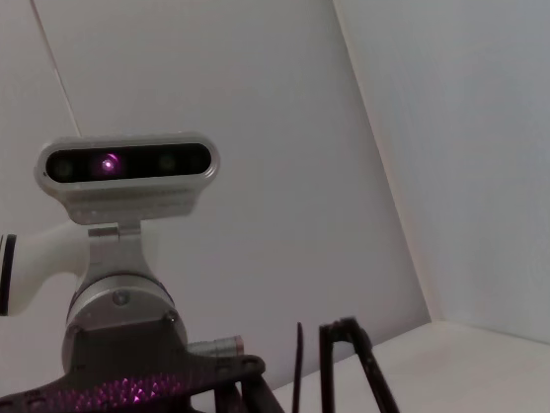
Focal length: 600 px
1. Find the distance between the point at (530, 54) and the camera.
I'd estimate 55.7 cm.
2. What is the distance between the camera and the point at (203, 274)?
Its depth is about 71.9 cm.
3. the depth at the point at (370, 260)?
Its depth is about 79.3 cm.
